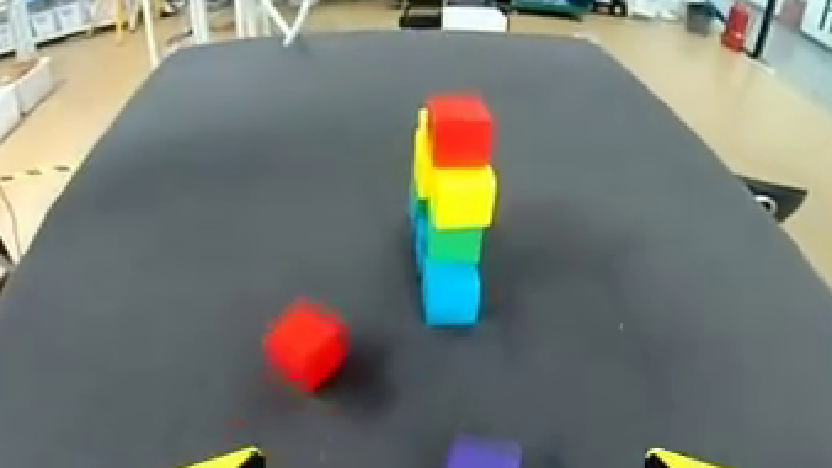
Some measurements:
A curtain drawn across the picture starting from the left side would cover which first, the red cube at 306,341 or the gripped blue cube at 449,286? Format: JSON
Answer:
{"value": "the red cube"}
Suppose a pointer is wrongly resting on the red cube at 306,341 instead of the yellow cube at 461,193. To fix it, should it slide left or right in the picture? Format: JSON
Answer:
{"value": "right"}
